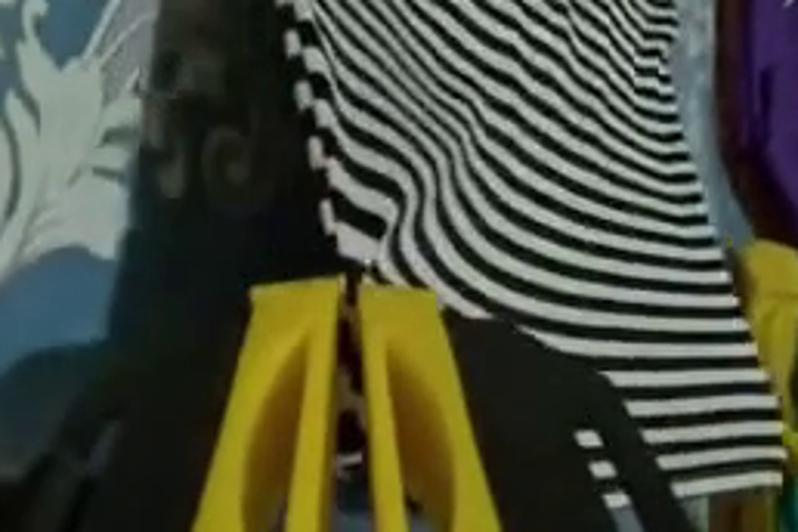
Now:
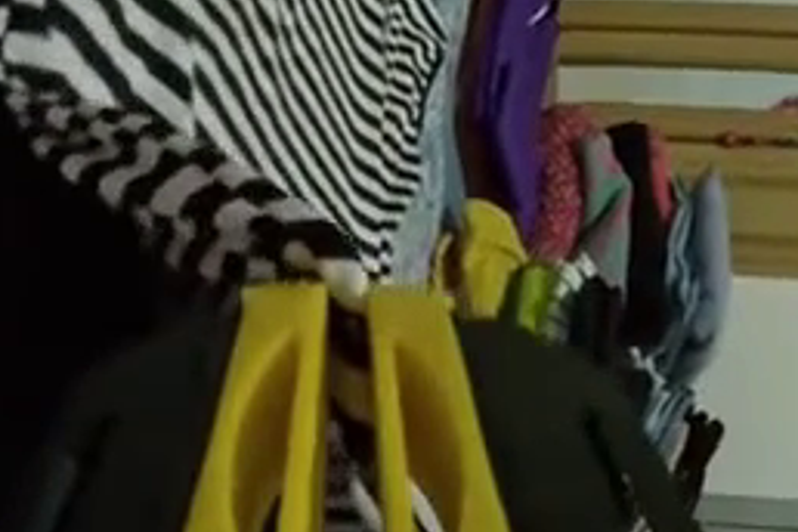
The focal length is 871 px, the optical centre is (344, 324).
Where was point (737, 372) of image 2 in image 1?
out of view
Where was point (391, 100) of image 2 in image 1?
[634, 197]
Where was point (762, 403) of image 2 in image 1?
out of view
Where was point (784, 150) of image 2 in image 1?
out of view
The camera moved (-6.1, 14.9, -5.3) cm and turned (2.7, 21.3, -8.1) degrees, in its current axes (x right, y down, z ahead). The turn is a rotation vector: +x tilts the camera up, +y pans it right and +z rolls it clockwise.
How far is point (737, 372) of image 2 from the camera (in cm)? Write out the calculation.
In image 1: out of view, so can't triangulate
Depth by eye ~ 180.0 cm
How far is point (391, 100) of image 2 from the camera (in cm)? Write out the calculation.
In image 1: (634, 197)
Lens distortion: too large to triangulate
Depth by eye ~ 77.6 cm
